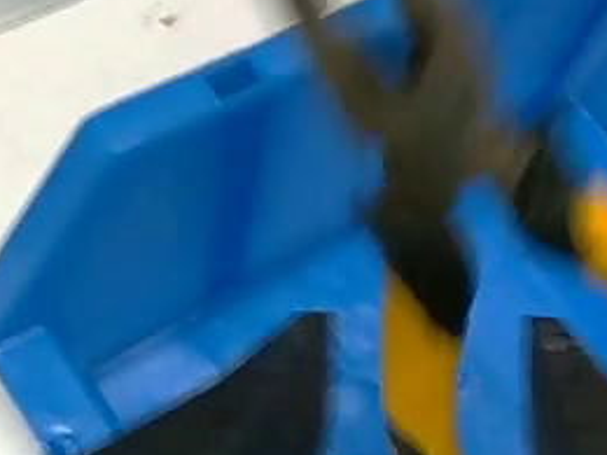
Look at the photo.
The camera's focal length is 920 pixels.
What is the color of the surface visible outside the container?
White or off-white.
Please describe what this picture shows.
A blurry tool with a dark metallic head and black and yellow-orange handles appears above a blue plastic bin, with dark gripper fingers at the lower edge.
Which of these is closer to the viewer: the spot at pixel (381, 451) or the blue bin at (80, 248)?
blue bin at (80, 248)
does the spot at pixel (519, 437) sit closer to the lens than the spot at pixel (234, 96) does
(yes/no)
no
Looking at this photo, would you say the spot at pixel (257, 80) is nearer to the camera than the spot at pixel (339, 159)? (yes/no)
yes
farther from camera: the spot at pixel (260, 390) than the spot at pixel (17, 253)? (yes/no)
no
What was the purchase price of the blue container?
The photo cannot show this.
